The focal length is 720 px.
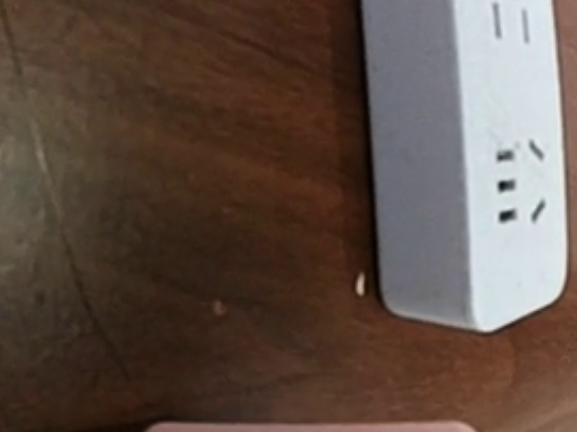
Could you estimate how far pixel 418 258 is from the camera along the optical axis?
0.483ft

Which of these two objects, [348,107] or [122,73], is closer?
[122,73]

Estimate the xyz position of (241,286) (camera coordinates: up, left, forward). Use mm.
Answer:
(-13, 9, 133)

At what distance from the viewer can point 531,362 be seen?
21.1 cm

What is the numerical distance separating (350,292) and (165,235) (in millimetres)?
49

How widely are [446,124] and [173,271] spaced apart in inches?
2.36

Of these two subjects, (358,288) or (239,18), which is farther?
(358,288)

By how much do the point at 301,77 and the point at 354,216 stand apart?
32 millimetres

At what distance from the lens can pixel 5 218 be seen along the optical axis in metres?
0.102

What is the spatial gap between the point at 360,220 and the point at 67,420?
7.6 centimetres

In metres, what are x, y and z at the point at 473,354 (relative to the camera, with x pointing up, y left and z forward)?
(-0.038, -0.050, 0.187)

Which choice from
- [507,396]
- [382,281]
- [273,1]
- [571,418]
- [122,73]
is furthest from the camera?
[571,418]

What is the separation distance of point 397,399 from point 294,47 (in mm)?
85

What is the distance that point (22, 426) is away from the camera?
104 mm

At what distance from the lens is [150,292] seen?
120 millimetres

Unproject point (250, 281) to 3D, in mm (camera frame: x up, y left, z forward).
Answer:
(-12, 7, 135)

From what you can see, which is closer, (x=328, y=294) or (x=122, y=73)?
(x=122, y=73)

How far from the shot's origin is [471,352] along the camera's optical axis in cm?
18.6

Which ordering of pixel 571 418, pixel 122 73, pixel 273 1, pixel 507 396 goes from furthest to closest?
pixel 571 418, pixel 507 396, pixel 273 1, pixel 122 73

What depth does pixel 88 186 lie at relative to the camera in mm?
112

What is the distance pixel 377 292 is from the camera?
0.159 metres

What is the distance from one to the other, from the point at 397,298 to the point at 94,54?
0.082 m

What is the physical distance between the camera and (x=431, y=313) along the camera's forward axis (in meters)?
0.148
